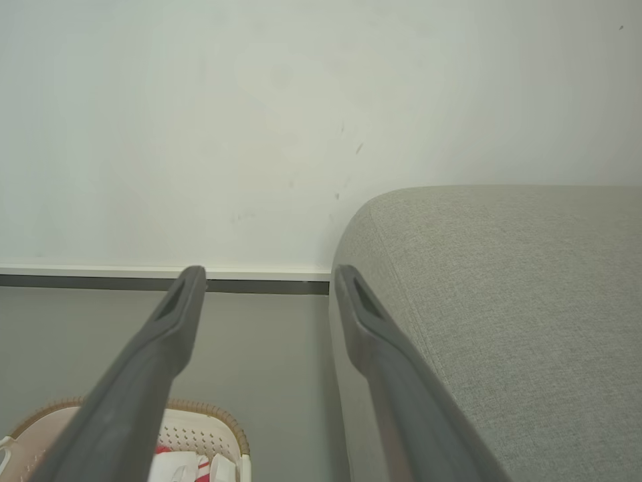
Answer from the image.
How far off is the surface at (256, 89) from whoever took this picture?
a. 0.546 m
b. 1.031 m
a
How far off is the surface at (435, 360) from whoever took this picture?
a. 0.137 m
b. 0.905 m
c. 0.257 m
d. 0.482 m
c
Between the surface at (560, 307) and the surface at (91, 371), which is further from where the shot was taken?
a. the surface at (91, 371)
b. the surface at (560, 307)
a
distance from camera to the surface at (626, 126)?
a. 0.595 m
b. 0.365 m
a
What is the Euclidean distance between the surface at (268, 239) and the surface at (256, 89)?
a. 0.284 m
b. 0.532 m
a
